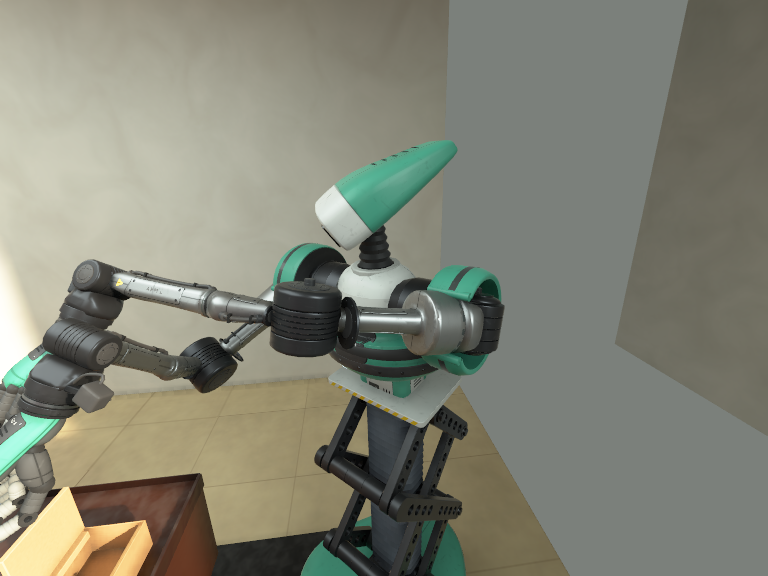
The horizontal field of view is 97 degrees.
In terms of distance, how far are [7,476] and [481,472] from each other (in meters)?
1.801

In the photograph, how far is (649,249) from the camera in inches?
104.26

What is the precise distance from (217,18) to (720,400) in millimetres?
3792

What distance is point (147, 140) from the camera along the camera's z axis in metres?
1.991

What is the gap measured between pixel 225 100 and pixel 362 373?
6.553 ft

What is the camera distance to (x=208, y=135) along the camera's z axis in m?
2.022

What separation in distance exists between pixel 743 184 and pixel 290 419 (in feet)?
10.096

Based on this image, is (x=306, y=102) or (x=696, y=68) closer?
(x=306, y=102)

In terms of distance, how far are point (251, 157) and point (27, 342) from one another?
1.942 m

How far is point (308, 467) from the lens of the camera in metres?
1.811

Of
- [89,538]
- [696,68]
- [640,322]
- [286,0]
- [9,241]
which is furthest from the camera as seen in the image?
[640,322]

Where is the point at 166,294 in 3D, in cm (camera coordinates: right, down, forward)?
(-31.2, 0.9, 48.9)

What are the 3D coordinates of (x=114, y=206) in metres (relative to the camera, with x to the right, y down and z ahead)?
(-1.639, -0.496, 2.076)

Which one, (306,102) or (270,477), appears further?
(306,102)

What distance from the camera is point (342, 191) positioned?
1.871 feet

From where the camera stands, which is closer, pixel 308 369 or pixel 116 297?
pixel 116 297

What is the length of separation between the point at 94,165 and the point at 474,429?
8.974 ft

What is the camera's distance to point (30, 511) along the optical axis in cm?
40.0

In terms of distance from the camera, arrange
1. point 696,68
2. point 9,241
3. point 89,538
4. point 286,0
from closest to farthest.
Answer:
point 89,538
point 286,0
point 9,241
point 696,68

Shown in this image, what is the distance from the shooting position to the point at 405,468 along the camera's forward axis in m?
0.764

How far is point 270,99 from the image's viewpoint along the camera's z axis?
2.005 m

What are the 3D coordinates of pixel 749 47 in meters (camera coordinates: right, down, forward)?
(2.080, -1.369, 1.942)

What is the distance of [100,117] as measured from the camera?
192.8 centimetres
